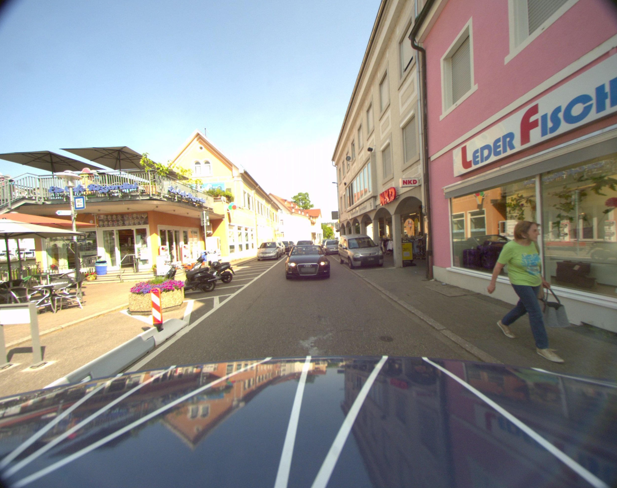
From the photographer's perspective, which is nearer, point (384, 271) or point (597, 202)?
point (597, 202)

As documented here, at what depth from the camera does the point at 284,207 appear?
59.5 meters

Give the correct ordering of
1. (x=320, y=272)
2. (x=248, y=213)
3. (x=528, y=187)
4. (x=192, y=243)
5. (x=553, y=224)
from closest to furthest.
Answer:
(x=528, y=187) < (x=553, y=224) < (x=320, y=272) < (x=192, y=243) < (x=248, y=213)

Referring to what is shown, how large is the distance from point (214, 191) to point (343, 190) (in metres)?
12.6

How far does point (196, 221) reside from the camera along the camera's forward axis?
15623mm

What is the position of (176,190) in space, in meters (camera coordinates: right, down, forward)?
(-7.14, -2.90, 12.29)

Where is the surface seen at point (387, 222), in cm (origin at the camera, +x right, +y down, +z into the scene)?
(710, -192, 2024)

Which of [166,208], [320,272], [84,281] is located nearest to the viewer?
[320,272]

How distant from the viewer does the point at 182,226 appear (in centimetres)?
1383

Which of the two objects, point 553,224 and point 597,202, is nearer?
point 597,202

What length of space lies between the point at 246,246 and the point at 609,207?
22018 millimetres

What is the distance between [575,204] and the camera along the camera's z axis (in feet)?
13.3

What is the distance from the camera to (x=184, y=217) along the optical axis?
1392cm

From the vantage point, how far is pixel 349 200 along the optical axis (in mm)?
19860

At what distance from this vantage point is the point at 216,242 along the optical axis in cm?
1651

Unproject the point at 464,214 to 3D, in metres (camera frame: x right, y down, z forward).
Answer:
(4.38, -0.83, 6.30)

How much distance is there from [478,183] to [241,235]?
65.5 feet

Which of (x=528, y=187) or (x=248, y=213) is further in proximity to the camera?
(x=248, y=213)

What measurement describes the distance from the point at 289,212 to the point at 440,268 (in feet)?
176

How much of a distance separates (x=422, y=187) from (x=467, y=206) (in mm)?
1547

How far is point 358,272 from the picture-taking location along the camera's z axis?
436 inches

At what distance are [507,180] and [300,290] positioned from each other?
6.00 metres

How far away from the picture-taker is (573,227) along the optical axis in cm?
418
